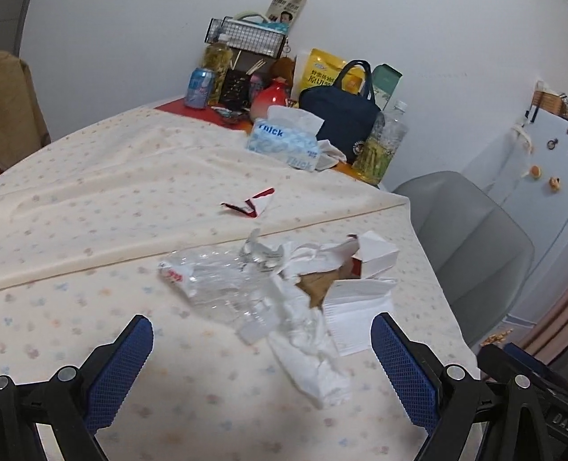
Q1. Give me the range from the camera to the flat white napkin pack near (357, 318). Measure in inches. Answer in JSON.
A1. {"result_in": 10.5}

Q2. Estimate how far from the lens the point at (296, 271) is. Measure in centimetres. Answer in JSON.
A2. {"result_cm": 24.4}

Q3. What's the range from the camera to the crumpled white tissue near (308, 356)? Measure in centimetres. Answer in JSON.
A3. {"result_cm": 20.7}

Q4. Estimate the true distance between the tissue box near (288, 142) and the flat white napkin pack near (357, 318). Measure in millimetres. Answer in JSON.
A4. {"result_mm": 348}

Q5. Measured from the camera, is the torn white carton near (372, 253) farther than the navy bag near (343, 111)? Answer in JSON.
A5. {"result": false}

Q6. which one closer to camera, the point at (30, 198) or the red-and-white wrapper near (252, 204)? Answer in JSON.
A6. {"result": "point at (30, 198)"}

